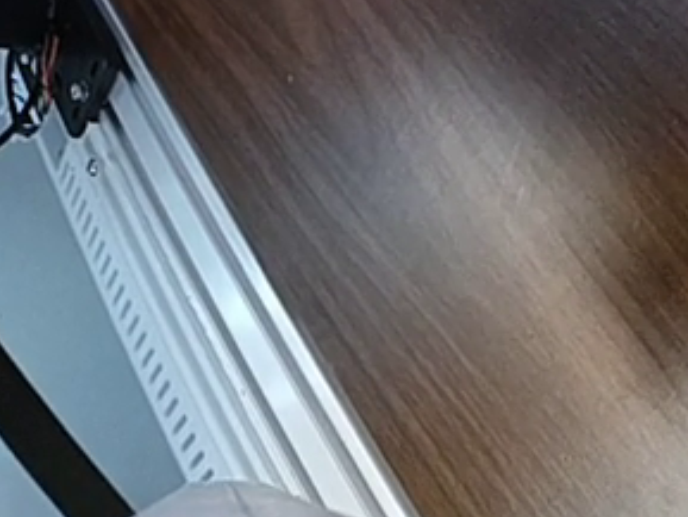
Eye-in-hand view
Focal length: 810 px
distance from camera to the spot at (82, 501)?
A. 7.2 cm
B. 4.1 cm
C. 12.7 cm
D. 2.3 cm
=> C.
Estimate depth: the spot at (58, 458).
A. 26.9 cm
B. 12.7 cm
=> B.
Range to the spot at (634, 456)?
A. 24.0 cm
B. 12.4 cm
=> A.
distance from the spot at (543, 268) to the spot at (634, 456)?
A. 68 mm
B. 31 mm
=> A.
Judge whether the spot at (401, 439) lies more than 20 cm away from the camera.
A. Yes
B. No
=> A.
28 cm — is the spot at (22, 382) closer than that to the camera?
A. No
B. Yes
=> B.
